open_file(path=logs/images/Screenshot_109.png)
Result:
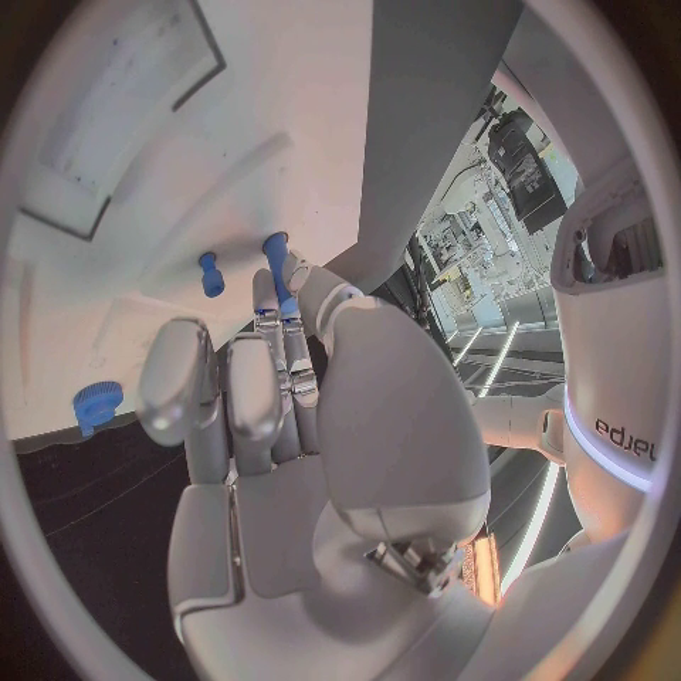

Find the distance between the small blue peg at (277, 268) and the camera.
130mm

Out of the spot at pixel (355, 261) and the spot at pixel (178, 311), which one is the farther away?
The spot at pixel (355, 261)

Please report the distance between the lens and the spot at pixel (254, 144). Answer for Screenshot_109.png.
67mm

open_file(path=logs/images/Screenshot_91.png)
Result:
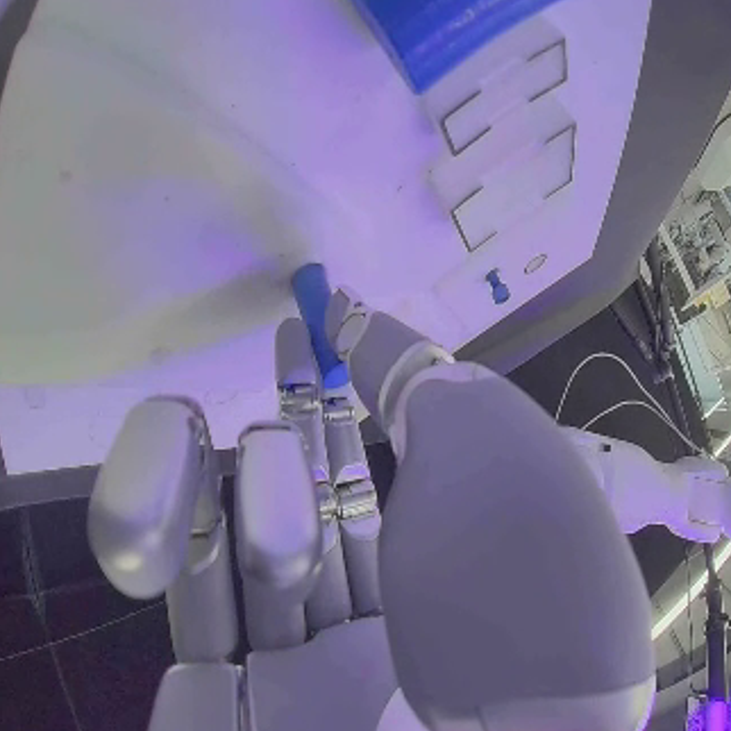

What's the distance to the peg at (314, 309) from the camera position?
133mm

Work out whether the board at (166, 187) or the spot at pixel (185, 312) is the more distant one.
The spot at pixel (185, 312)

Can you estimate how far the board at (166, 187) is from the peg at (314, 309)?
70mm

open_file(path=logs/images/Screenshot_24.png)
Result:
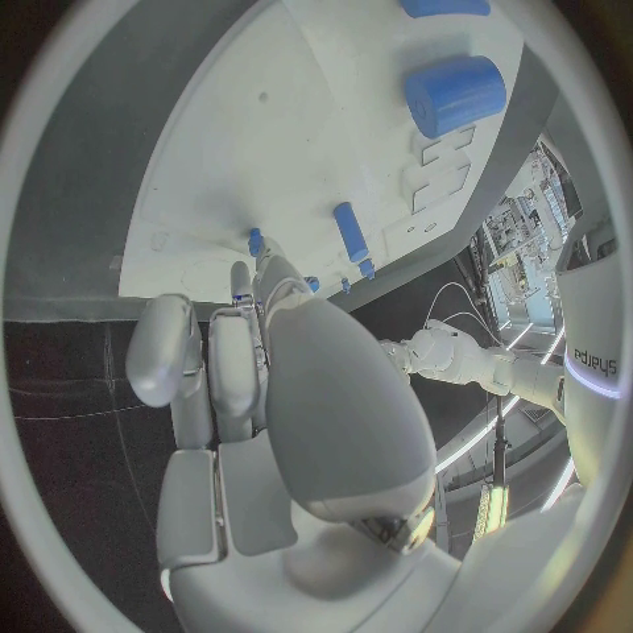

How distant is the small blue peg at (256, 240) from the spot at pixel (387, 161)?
115mm

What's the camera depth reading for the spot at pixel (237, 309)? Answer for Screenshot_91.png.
142mm

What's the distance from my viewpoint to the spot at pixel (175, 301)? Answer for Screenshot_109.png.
110mm

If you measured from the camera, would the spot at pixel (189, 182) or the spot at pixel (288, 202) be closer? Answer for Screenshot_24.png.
The spot at pixel (189, 182)

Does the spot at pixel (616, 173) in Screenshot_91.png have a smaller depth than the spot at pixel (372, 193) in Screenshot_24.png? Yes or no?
No

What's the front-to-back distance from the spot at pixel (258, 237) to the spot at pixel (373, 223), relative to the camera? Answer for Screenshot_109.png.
100mm

